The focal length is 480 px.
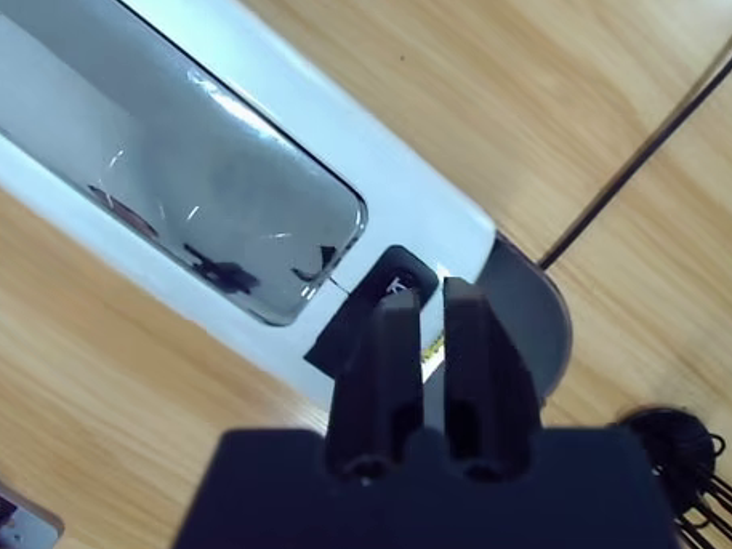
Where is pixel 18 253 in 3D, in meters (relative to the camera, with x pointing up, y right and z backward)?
(0.014, -0.247, -0.373)

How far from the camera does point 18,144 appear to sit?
151mm

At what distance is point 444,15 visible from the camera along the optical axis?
351 millimetres

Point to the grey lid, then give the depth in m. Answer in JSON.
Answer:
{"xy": [529, 319], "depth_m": 0.202}

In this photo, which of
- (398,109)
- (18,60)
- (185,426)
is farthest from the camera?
(185,426)

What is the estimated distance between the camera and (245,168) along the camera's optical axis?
14.7cm

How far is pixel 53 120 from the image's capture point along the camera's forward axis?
14.7cm

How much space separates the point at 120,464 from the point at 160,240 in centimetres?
31.5

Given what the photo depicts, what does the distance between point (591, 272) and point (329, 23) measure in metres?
0.27

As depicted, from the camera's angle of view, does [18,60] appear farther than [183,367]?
No

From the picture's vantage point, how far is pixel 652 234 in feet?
1.19

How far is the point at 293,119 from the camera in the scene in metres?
0.15

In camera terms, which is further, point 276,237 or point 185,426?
point 185,426

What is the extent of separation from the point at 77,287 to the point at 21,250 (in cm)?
4.5

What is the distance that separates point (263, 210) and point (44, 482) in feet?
1.24

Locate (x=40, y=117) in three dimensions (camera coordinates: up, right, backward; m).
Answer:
(0.043, -0.089, -0.147)

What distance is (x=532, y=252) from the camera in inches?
14.39

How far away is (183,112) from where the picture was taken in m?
0.15
